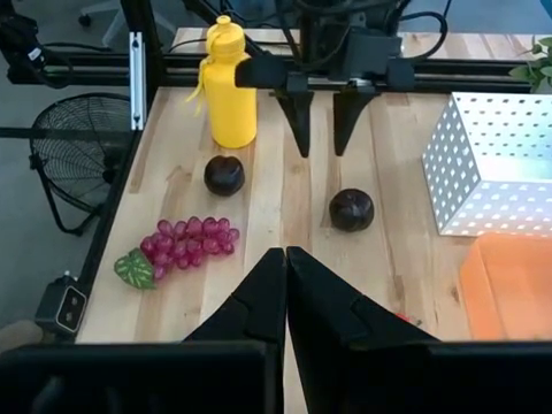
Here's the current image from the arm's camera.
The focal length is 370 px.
Question: How far does the fruit located at (350, 207) lie from the point of view of this shot in centimeters? Leave out the unit.
Answer: 47.3

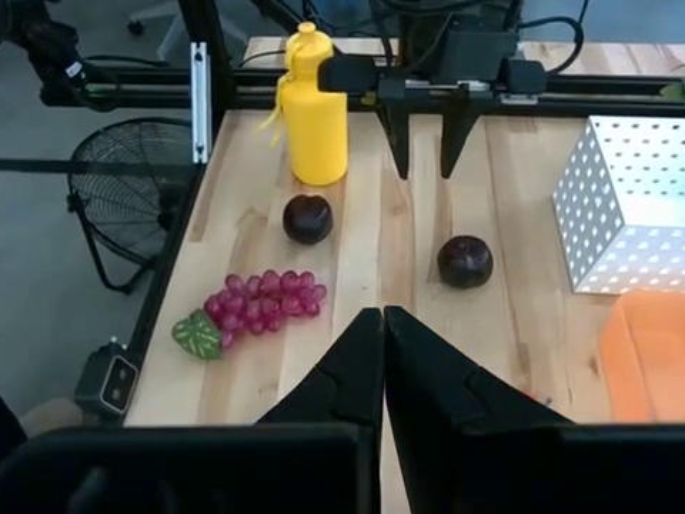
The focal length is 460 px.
Question: How far does pixel (366, 321) lie from the point of view of this shot in centimeters? Leave out the unit.
Answer: 9.7

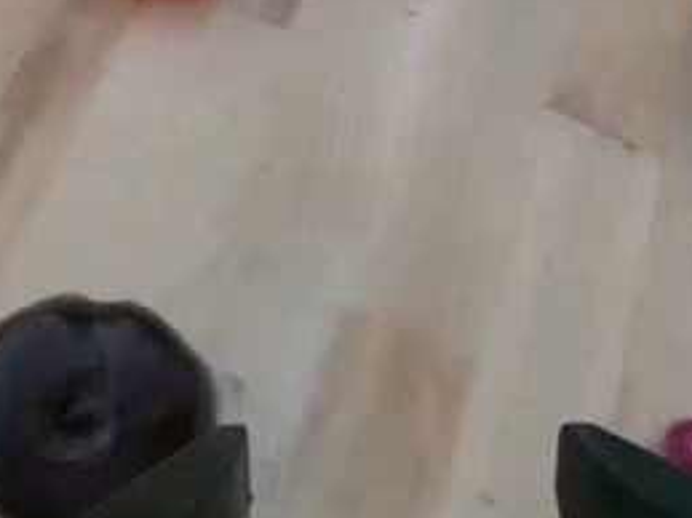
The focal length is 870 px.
Question: How far does the fruit located at (78, 409) lie from the point of view of this shot in centimeters? Leave out the unit.
Answer: 16.9

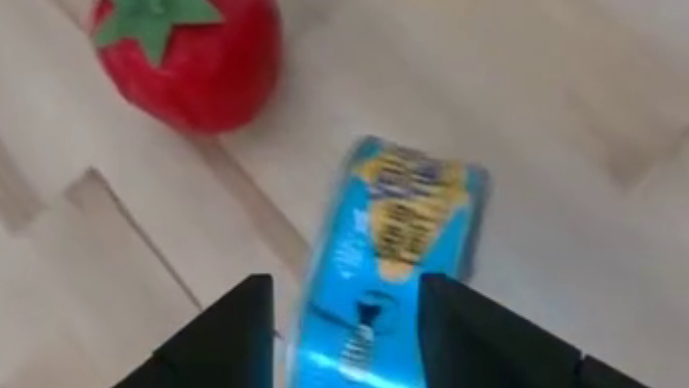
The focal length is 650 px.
Question: How far does the blue-labelled tin can located at (376, 298) lie from the point of view of this shot in centimeters? Leave out the unit.
Answer: 14.0

